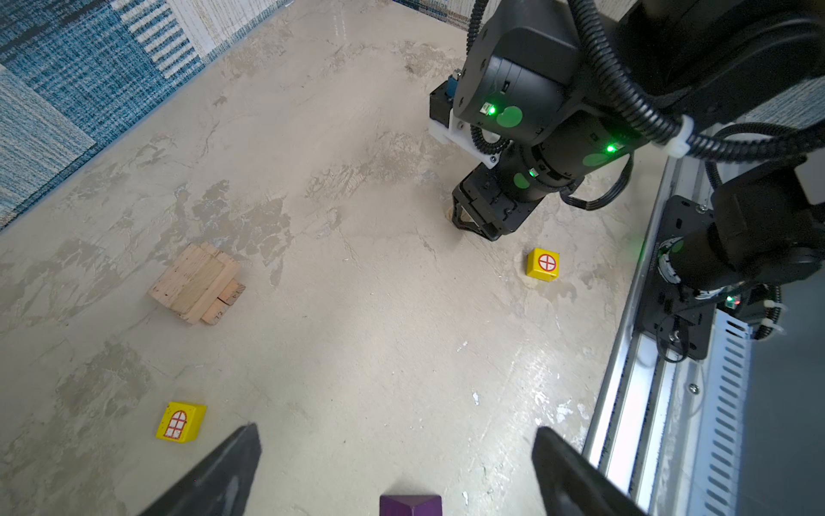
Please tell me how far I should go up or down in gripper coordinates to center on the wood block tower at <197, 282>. 3.0 in down
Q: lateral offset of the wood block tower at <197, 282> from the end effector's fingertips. 7.9 in left
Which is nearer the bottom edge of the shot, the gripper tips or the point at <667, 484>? the point at <667, 484>
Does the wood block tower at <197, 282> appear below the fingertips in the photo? no
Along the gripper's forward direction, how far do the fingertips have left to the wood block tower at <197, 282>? 7.6 in
